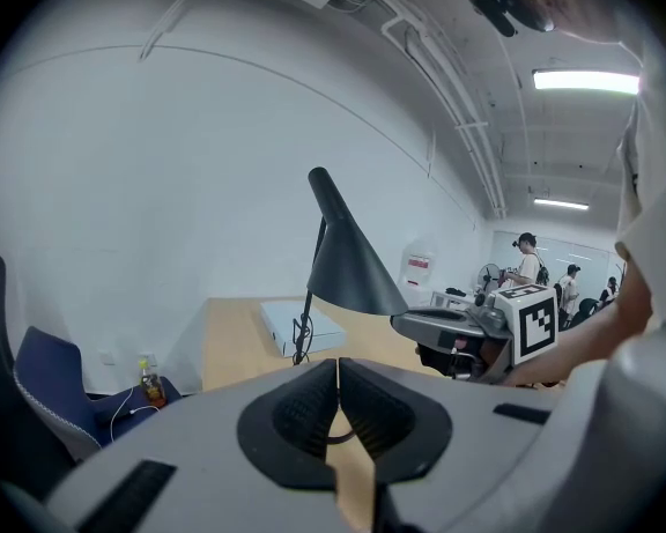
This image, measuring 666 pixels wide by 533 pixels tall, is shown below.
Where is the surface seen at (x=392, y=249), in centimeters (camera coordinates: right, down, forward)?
(54.8, -16.1, 155.2)

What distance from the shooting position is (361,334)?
2.367 ft

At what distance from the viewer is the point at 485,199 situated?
3222 millimetres

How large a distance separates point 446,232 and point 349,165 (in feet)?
5.983

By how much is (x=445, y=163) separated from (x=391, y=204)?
139.8 centimetres

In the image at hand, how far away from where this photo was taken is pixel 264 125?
0.775 m

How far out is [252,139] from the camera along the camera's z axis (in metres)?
0.765

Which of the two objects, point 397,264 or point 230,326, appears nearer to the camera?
point 230,326

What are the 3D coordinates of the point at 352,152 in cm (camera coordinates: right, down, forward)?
(13.6, -82.0, 111.5)

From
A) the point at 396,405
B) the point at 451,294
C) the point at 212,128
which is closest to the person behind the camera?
the point at 396,405

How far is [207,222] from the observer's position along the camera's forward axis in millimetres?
741

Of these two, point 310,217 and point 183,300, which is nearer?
point 183,300

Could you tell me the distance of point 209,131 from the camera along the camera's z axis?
0.636m

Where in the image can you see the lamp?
[348, 266]

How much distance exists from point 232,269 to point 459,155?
11.177ft

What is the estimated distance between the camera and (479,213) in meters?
3.041

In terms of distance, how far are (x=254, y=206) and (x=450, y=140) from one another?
283.5cm

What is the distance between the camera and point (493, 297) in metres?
0.175
